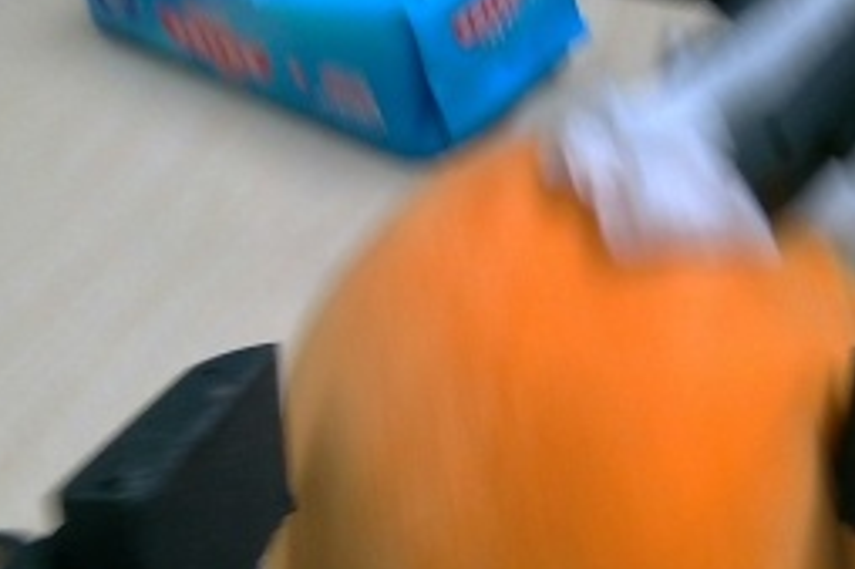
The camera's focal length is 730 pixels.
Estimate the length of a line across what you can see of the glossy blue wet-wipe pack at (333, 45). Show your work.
Actual size: about 19.1 cm
Edge pixels: (143, 45), (573, 45)
Apparent size = 573 - 143 = 430 px
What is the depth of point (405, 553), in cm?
9.6
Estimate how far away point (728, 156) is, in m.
0.11
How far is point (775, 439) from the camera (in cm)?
10.1
